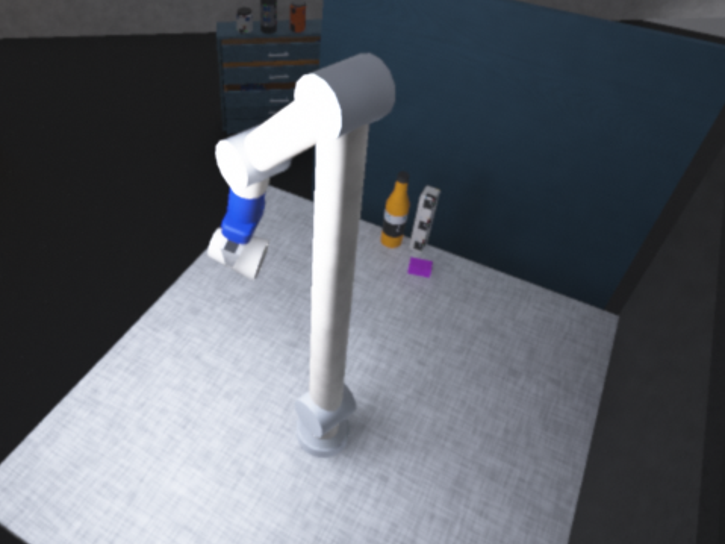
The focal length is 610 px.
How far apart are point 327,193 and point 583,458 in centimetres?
86.9

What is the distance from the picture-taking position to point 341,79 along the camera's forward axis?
701 millimetres

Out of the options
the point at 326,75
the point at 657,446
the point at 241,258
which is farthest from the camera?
the point at 241,258

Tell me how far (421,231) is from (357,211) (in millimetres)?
821

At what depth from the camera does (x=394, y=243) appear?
1700 mm

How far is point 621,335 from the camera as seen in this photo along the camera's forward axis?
4.934 ft

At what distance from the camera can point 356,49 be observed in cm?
181.1

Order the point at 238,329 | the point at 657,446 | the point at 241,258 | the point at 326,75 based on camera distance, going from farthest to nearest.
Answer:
the point at 238,329, the point at 241,258, the point at 657,446, the point at 326,75

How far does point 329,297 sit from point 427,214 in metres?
0.719

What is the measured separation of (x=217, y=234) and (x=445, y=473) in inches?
26.10

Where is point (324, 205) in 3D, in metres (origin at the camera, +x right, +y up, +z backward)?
(-0.053, 0.092, -0.833)

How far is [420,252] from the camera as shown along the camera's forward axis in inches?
67.30

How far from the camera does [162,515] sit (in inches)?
44.80

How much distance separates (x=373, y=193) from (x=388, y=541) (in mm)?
1249

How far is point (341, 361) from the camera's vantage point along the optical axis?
3.551 feet

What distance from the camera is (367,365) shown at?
143.2 centimetres

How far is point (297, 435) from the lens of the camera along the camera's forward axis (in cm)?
126.9

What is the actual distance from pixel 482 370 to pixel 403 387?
194 millimetres

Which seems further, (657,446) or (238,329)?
(238,329)

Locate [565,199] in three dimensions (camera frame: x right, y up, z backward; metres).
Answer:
(0.583, 0.215, -1.862)

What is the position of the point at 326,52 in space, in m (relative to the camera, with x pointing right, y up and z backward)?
(-0.113, 0.679, -1.858)

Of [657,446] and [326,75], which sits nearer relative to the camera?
[326,75]
